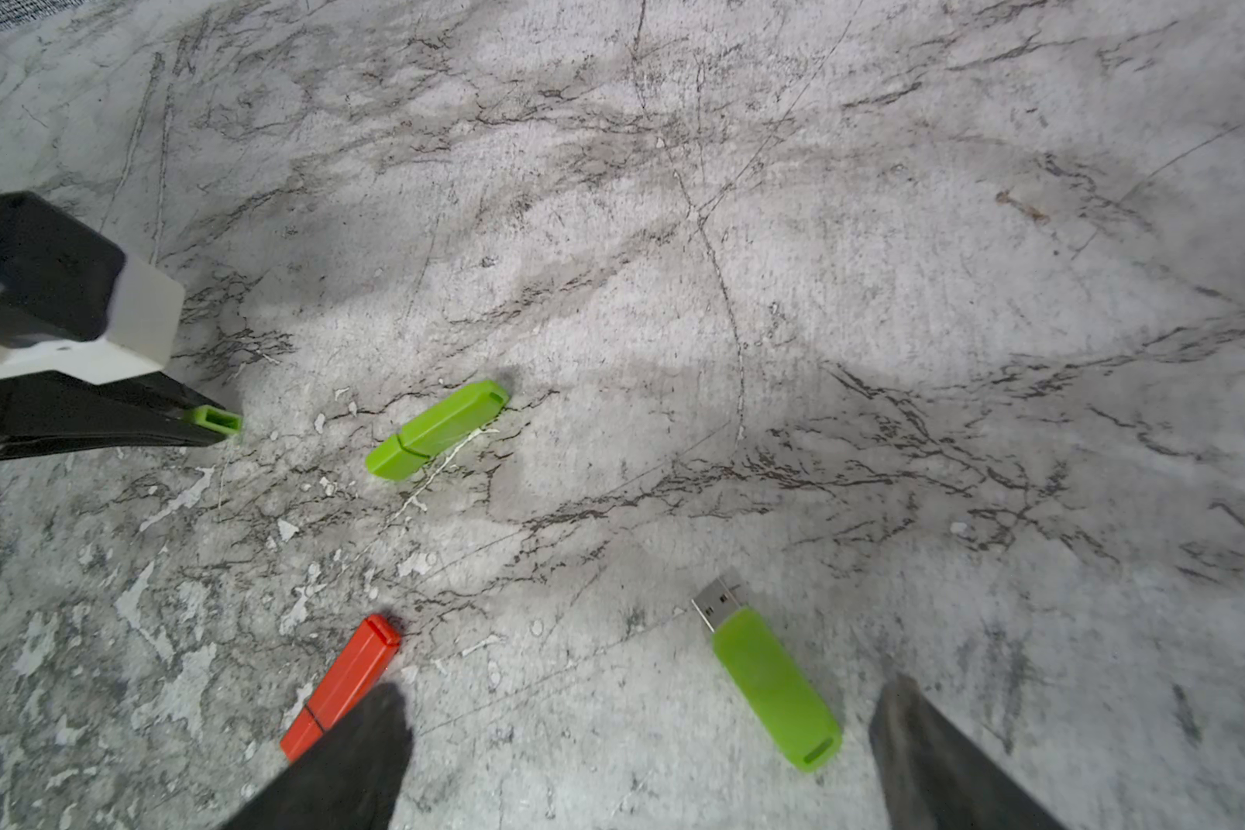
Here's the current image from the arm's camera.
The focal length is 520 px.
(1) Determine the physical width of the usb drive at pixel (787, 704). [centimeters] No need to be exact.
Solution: 2 centimeters
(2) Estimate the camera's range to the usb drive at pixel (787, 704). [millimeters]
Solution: 159 millimeters
